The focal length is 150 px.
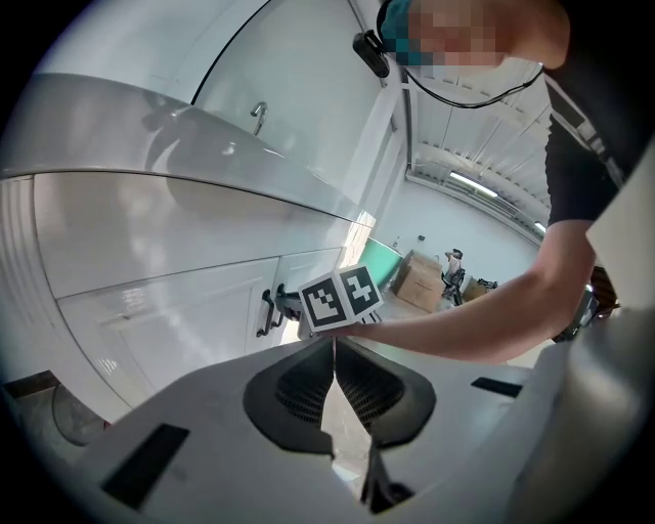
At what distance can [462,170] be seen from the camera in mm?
2373

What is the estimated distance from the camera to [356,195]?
1616mm

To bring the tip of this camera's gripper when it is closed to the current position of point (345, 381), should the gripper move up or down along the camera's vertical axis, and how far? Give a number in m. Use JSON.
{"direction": "down", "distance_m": 0.028}

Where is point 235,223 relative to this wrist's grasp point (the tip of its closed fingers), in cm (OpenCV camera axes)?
(-11.2, -9.5, 4.4)

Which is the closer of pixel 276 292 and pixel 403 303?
pixel 276 292

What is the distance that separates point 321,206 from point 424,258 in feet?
8.129

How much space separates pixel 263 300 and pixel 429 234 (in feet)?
14.817

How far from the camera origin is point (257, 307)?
0.258 metres

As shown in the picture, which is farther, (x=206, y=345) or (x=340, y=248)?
(x=340, y=248)

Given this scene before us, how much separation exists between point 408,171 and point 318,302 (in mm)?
4630

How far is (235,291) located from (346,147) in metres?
1.585

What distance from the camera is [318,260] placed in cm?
40.2

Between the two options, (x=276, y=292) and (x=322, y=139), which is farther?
(x=322, y=139)

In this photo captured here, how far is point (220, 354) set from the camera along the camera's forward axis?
215mm

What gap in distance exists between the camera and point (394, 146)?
6.962 ft

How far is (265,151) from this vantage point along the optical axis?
0.119 meters

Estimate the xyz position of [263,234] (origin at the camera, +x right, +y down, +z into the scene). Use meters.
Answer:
(-0.090, -0.036, 0.200)

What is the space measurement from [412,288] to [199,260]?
219.3 centimetres

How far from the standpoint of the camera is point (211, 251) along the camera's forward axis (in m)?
0.141

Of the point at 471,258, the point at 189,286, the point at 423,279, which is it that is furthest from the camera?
the point at 471,258

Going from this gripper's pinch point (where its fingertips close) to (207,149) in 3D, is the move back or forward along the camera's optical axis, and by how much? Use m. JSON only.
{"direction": "back", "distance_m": 0.034}

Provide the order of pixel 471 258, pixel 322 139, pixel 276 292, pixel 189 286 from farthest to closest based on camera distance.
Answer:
pixel 471 258 > pixel 322 139 > pixel 276 292 > pixel 189 286

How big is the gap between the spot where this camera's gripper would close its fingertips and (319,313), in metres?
0.075

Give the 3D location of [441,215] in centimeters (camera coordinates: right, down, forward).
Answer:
(298.1, -121.6, 349.4)

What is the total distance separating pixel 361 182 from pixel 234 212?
1.691 metres

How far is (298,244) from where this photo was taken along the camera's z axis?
0.286 metres

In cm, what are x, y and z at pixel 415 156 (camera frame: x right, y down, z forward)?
(192.0, -236.3, 281.3)
